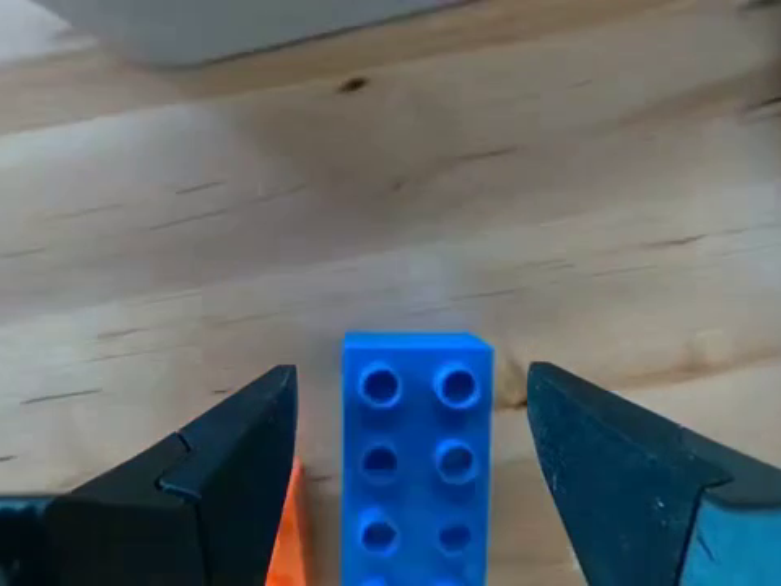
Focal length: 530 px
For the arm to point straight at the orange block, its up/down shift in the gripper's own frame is 3.8 centimetres down.
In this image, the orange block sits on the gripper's left.
